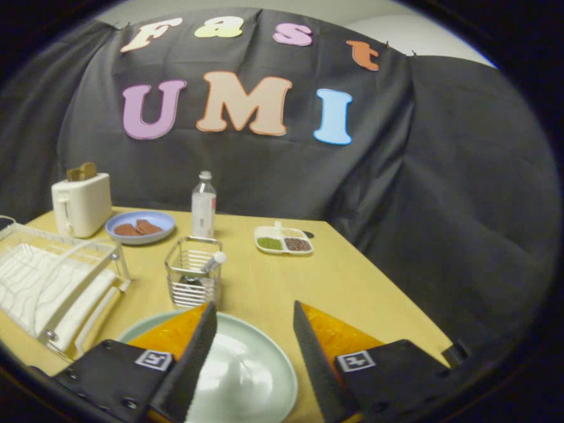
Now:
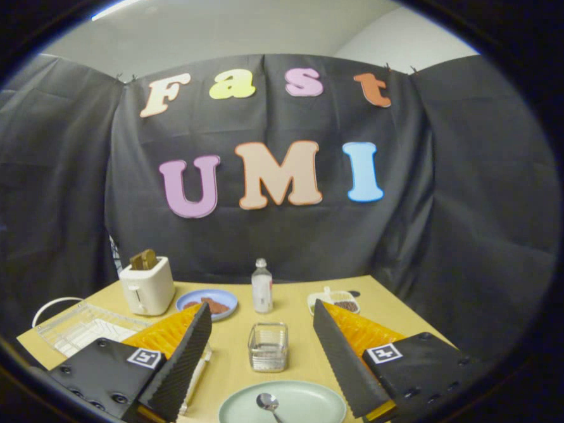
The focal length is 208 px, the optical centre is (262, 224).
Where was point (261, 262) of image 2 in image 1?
[205, 174]
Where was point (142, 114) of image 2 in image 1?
[122, 49]
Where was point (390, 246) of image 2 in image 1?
[350, 196]
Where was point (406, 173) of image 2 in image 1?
[379, 127]
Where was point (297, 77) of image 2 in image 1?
[288, 29]
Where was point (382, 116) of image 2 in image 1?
[366, 76]
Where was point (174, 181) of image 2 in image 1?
[134, 103]
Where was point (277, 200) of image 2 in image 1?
[237, 126]
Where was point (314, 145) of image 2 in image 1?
[287, 83]
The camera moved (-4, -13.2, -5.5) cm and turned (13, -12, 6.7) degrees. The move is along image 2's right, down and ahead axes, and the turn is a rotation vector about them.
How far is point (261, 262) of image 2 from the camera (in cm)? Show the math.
In image 1: (205, 174)
Lens distortion: too large to triangulate
Estimated depth ~ 57.9 cm
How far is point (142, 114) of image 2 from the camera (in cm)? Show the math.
In image 1: (122, 49)
Lens distortion: too large to triangulate
Estimated depth ~ 84.6 cm
